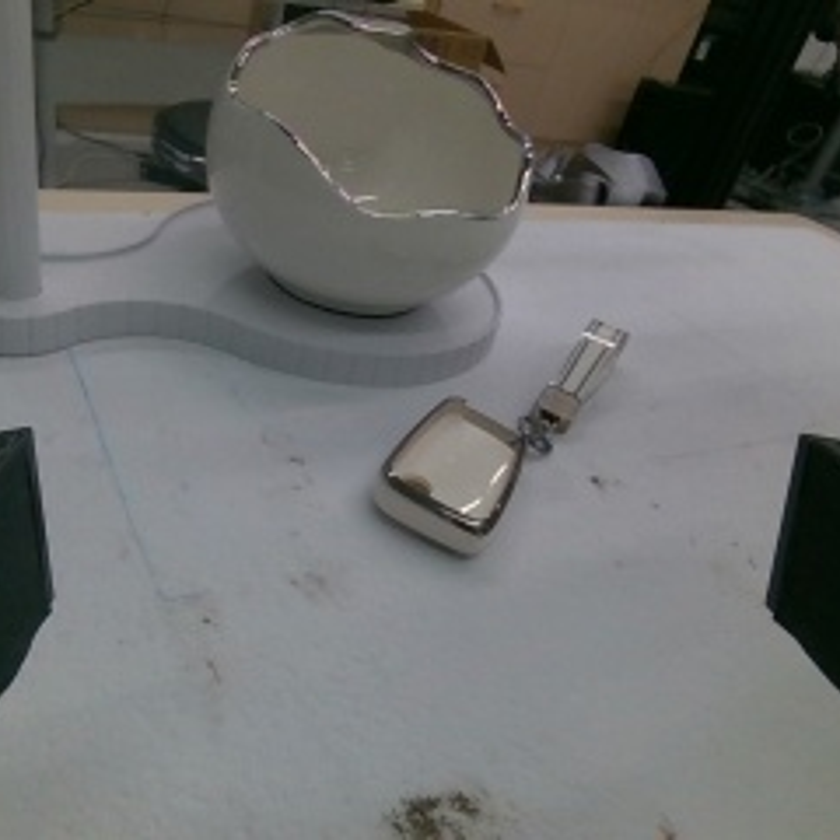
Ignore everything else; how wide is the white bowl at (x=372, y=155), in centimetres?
12.4 centimetres
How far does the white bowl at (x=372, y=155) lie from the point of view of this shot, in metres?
0.367 metres
